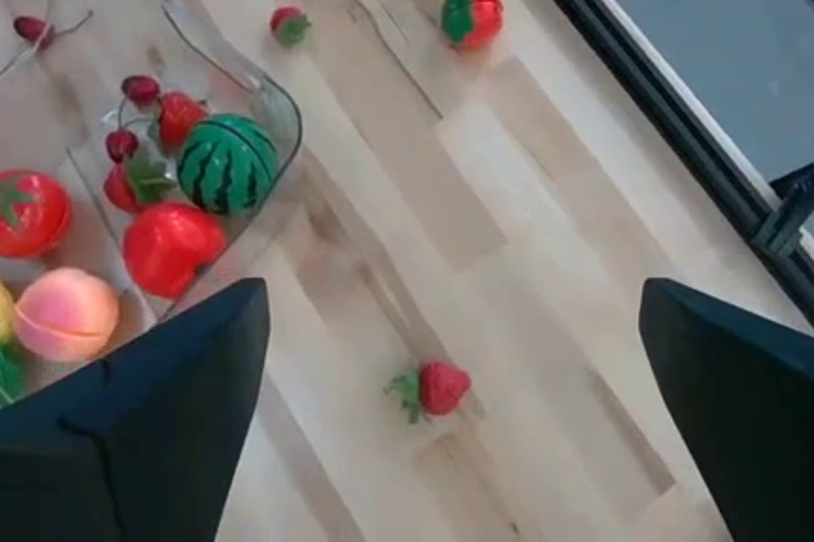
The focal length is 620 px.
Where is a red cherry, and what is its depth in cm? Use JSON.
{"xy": [121, 138], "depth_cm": 40.7}
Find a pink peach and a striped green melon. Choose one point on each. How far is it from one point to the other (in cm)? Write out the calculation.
Pink peach: at (67, 308), depth ≈ 34.5 cm
Striped green melon: at (225, 161), depth ≈ 35.9 cm
Offset across the image ≈ 12.0 cm
Depth offset = 35.9 − 34.5 = 1.4 cm
Distance = √(offset across the image² + depth offset²) = √(12.0² + 1.4²) = 12.1 cm
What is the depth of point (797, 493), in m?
0.073
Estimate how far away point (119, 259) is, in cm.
39.7
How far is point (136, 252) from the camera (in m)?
0.348
